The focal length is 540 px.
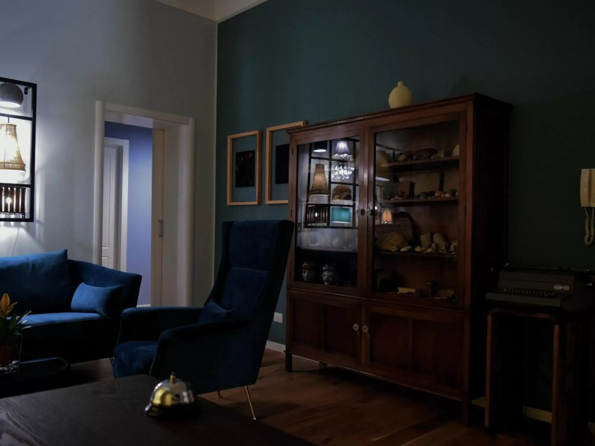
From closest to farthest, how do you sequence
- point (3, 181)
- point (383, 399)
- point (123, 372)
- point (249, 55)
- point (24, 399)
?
point (24, 399) < point (123, 372) < point (383, 399) < point (3, 181) < point (249, 55)

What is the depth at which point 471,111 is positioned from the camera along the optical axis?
295cm

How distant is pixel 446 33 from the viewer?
356 centimetres

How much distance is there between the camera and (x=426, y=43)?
12.0ft

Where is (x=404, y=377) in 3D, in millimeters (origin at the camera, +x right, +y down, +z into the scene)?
(649, 938, 3255)

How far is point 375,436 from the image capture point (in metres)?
2.75

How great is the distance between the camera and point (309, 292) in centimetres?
392

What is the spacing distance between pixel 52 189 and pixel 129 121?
1069 millimetres

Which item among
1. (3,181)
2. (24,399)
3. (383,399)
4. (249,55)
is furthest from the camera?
(249,55)

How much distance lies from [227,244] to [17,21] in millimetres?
2611

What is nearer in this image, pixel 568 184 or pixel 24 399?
pixel 24 399

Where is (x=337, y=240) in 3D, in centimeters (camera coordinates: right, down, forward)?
(28, 12, 378)

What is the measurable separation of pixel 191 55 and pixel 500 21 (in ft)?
10.1

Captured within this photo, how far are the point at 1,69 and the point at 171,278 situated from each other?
7.83ft

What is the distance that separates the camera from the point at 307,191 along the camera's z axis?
158 inches

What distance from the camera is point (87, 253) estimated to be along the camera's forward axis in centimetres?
460

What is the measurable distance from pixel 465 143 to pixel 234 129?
9.14ft

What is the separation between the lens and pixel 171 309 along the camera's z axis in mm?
3246

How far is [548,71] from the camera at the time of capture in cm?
306

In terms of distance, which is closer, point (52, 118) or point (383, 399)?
point (383, 399)

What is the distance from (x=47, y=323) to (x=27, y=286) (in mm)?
508

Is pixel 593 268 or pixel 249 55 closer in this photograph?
pixel 593 268

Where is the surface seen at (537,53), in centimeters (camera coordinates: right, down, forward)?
(138, -98, 311)
